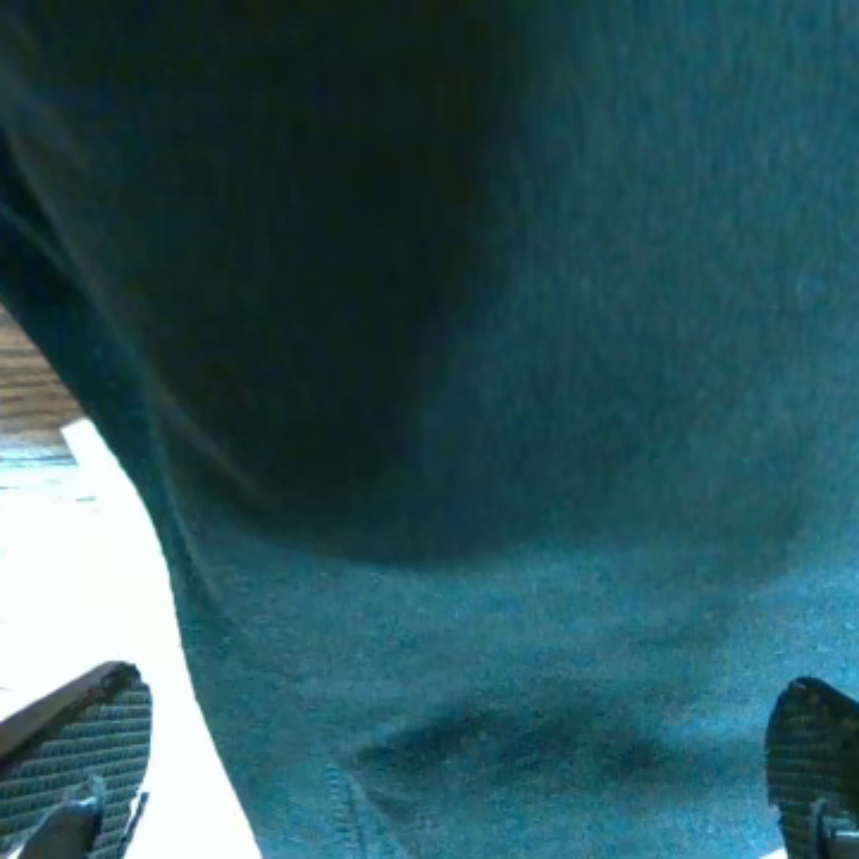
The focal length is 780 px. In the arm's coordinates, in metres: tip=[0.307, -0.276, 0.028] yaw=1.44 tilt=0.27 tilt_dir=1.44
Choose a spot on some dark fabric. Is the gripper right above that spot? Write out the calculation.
Dark fabric: pixel (607, 359)
Where the gripper would land: (410, 571)
Offset right in the picture ≈ 0.029 m
Offset up in the picture ≈ 0.033 m
Picture right, in the arm's axes = (cos(yaw), sin(yaw)) = (cos(1.44), sin(1.44)) = (0.130, 0.991)
Picture up, in the arm's axes = (-sin(yaw), cos(yaw)) = (-0.991, 0.130)
Move = offset right × picture right + offset up × picture up = 0.029 × (0.130, 0.991) + 0.033 × (-0.991, 0.130) = (-0.029, 0.033) m
Goal = tip + move = (0.307, -0.276) + (-0.029, 0.033) = (0.278, -0.243) m
Length of the move = √((-0.029)² + 0.033²) = 0.044 m
Lined up (within 0.02 m)? 0.044 ≥ 0.02, so no
